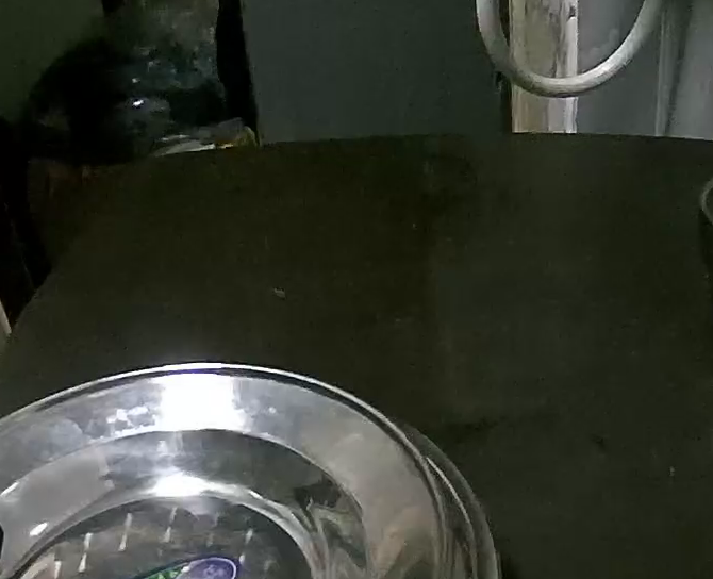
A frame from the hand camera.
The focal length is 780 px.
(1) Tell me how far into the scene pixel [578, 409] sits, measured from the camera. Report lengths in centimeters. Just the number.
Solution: 30.3
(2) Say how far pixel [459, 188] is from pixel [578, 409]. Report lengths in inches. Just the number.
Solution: 8.9
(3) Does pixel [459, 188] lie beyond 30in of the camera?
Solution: No.
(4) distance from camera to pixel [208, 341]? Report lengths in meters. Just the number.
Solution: 0.368
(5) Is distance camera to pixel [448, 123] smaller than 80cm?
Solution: No.
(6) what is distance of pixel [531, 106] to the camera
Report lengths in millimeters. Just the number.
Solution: 861
